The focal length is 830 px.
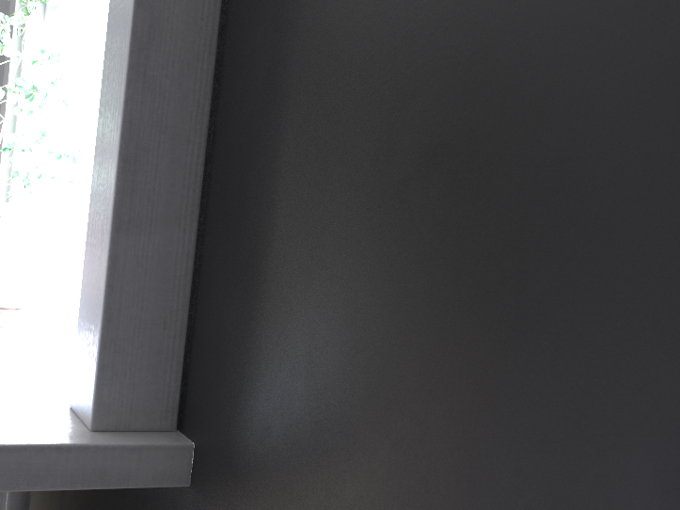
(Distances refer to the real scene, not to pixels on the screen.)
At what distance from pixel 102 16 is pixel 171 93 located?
69.8 inches

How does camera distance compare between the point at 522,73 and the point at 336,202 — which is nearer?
the point at 522,73

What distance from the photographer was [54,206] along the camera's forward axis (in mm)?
2826

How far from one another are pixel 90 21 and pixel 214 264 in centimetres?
191

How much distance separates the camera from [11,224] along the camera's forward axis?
2275 millimetres

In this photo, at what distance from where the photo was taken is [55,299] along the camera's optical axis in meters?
2.84

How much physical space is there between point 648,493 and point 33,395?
1.21 m

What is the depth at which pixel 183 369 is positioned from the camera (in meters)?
1.32

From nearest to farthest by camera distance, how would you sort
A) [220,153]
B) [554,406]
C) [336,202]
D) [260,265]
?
[554,406]
[336,202]
[260,265]
[220,153]

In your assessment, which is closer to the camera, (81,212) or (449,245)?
(449,245)

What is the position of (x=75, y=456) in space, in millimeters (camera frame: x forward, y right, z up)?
(1165, -372, -284)

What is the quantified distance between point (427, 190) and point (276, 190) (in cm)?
34

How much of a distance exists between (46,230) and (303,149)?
5.14ft

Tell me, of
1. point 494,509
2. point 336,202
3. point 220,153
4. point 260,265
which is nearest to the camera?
point 494,509

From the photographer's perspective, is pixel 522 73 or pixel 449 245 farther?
pixel 449 245

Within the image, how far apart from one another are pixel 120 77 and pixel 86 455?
560mm

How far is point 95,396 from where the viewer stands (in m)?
1.25

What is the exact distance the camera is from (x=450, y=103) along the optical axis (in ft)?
2.43

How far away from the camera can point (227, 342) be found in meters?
1.17

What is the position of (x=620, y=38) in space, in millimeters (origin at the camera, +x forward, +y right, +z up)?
(570, 189, 146)

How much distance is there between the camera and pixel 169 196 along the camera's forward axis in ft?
4.22

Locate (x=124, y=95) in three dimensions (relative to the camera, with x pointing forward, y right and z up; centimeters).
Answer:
(125, -32, 23)

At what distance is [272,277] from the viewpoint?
3.44 feet
